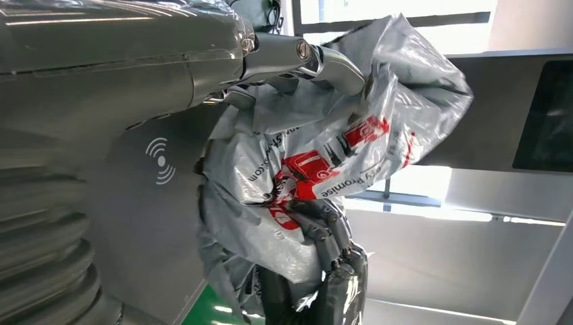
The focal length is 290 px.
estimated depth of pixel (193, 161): 0.385 m
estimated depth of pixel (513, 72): 0.324 m
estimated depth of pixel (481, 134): 0.358 m
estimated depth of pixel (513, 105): 0.336 m
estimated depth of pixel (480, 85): 0.339 m
